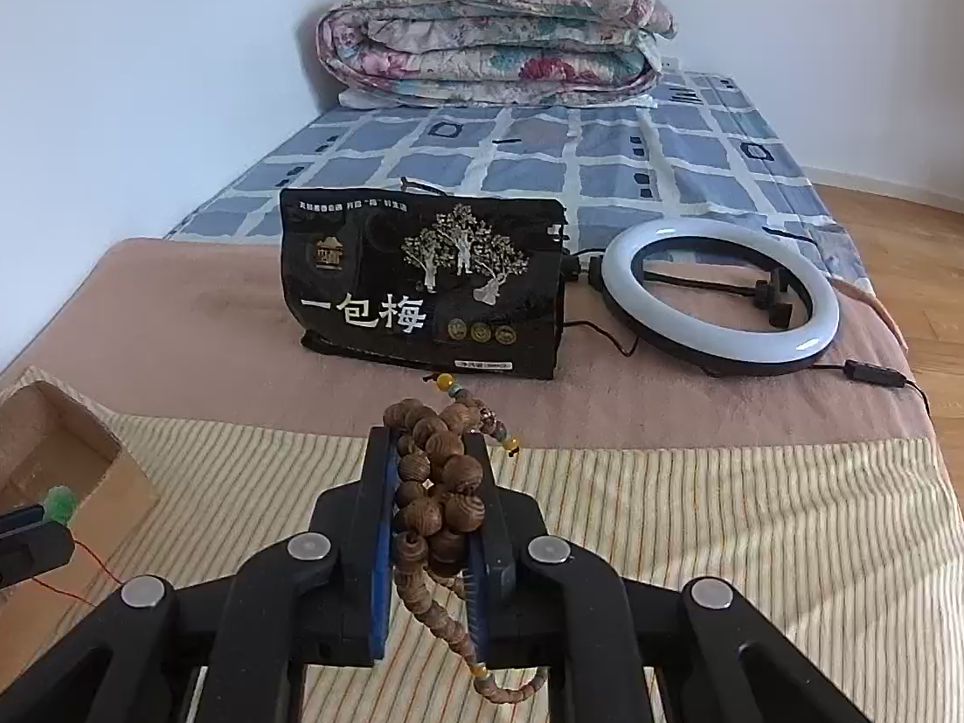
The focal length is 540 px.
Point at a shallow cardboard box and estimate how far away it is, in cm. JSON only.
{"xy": [36, 439], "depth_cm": 40.2}
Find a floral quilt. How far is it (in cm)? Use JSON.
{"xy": [545, 24], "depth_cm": 94.0}
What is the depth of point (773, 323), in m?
0.43
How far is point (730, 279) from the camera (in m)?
0.49
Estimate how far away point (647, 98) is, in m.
1.03
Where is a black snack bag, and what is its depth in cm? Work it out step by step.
Pixel: (385, 277)
Opposite edges: (414, 365), (425, 195)
Size in the image = sqrt((425 - 414)**2 + (365 - 195)**2) = 170 px
Physical size ~ 14.2 cm
Depth = focal length * physical size / size in the image = 540 * 14.2 / 170 = 45.1 cm
